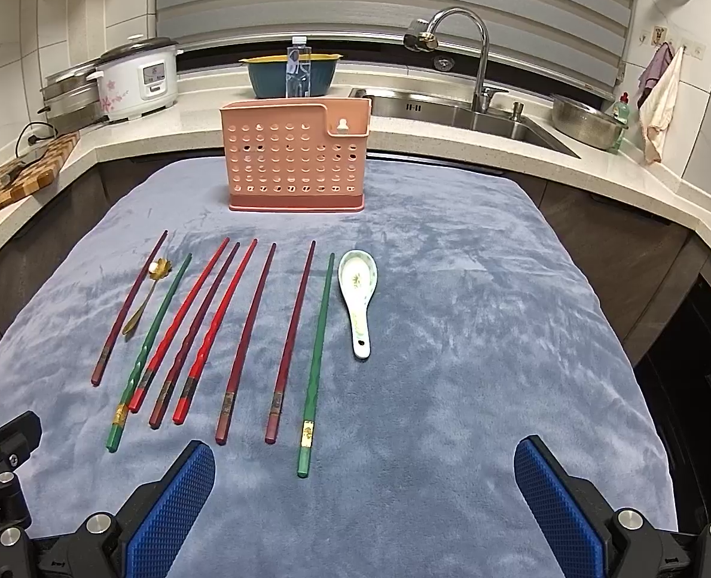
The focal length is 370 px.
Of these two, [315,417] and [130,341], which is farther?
[130,341]

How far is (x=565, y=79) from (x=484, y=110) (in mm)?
397

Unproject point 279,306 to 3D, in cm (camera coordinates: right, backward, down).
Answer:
(-6.9, -33.1, 1.5)

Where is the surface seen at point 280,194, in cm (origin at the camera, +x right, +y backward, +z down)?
(-9.8, -46.8, -12.4)

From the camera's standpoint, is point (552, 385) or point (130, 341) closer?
point (552, 385)

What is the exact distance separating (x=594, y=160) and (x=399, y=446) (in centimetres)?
91.9

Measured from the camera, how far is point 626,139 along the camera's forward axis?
965 millimetres

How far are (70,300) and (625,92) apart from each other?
1557mm

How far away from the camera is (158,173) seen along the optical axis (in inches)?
24.65

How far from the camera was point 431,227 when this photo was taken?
45.0 cm

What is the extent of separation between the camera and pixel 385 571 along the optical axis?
164mm

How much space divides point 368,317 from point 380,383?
0.071m

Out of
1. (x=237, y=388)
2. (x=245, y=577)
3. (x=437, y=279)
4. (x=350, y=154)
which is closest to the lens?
(x=245, y=577)

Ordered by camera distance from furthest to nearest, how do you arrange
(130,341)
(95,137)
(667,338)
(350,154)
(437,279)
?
(667,338) > (95,137) > (350,154) > (437,279) > (130,341)

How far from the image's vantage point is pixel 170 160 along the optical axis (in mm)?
691

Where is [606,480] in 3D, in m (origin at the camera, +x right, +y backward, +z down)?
(0.186, -0.200, 0.134)

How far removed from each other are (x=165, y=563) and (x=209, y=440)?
0.570 ft

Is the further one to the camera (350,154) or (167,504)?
(350,154)

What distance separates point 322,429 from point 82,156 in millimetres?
798

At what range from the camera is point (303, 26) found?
3.280 feet

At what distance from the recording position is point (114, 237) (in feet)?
1.426

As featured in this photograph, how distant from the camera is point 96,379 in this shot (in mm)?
250

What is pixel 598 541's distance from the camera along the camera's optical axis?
52 mm
